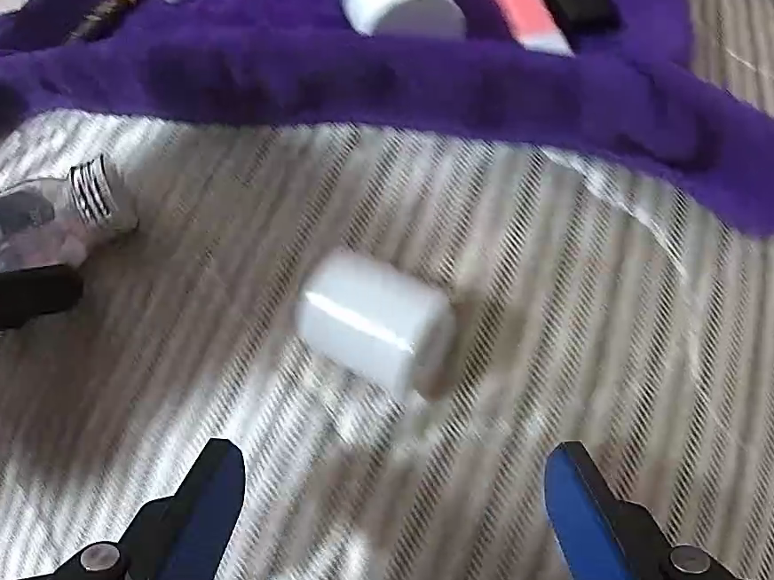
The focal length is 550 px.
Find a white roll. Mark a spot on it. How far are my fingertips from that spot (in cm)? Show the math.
Where the fingertips would meet: at (400, 458), depth ≈ 12.9 cm
White roll: at (366, 316), depth ≈ 12.8 cm
Forward = object depth − fingertip depth = 12.8 − 12.9 = -0.1 cm
Right of the fingertips ≈ -0.8 cm
Down from the fingertips ≈ -3.5 cm
Total distance = √(forward² + right² + down²) = √((-0.1)² + (-0.8)² + (-3.5)²) = 3.6 cm
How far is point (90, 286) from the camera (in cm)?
18.0
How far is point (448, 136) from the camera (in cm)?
17.6
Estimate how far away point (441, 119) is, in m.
0.167
